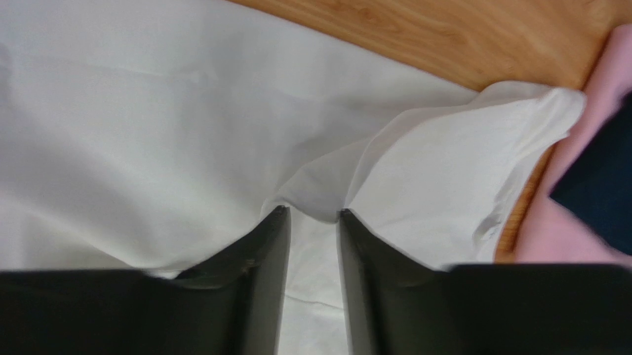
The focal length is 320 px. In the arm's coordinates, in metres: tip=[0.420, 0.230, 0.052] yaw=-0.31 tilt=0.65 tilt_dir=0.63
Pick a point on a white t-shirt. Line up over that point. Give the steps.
White t-shirt: pixel (315, 199)
Going straight down, the gripper lands at: (290, 190)
Offset right in the picture ≈ 0.014 m
Offset up in the picture ≈ -0.006 m
Picture right, in the arm's axes = (cos(yaw), sin(yaw)) = (cos(-0.31), sin(-0.31)) = (0.952, -0.305)
Picture up, in the arm's axes = (-sin(yaw), cos(yaw)) = (0.305, 0.952)
Move = offset right × picture right + offset up × picture up = 0.014 × (0.952, -0.305) + (-0.006) × (0.305, 0.952) = (0.011, -0.010) m
Target = tip + move = (0.420, 0.230) + (0.011, -0.010) = (0.431, 0.220) m
Length of the move = √(0.011² + (-0.010)²) = 0.015 m
Lined up before moving (within 0.02 m)? 0.015 < 0.02, so yes
